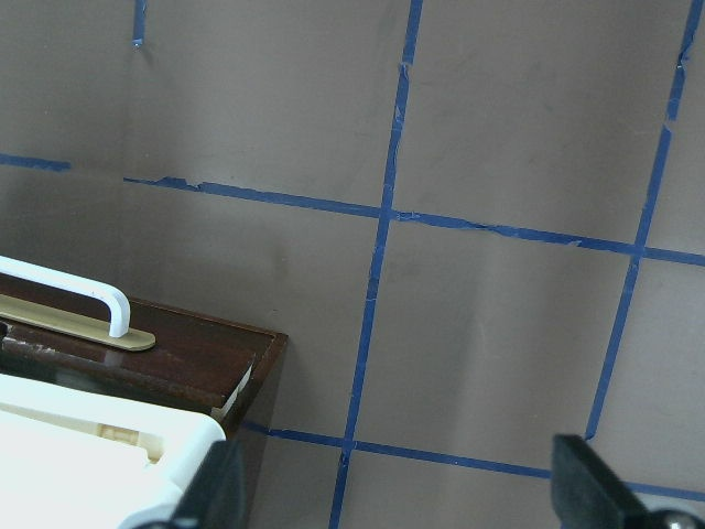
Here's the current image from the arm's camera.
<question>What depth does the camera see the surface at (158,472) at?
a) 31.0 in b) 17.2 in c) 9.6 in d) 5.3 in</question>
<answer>c</answer>
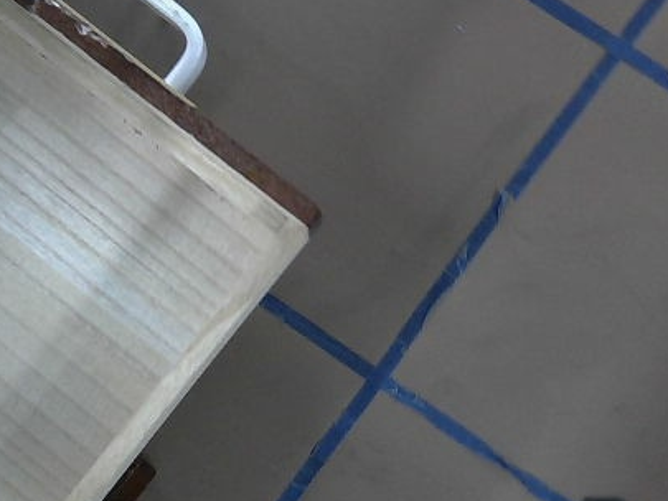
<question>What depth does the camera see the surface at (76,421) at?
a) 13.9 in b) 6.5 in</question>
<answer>a</answer>
